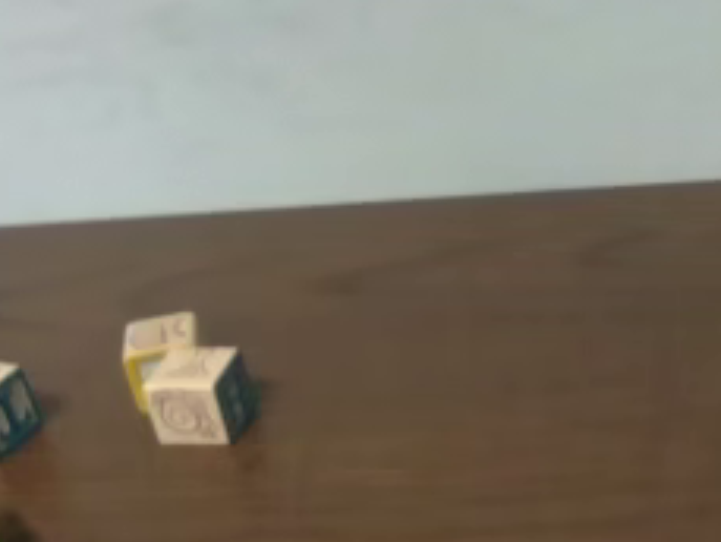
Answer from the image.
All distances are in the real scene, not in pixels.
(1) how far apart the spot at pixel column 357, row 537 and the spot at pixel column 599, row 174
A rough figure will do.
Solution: 30 centimeters
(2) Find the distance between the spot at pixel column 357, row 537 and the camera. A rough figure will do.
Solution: 37 centimeters
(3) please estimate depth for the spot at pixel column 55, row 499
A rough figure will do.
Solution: 43 centimeters
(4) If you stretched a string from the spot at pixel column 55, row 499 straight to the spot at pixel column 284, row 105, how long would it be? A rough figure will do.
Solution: 27 centimeters
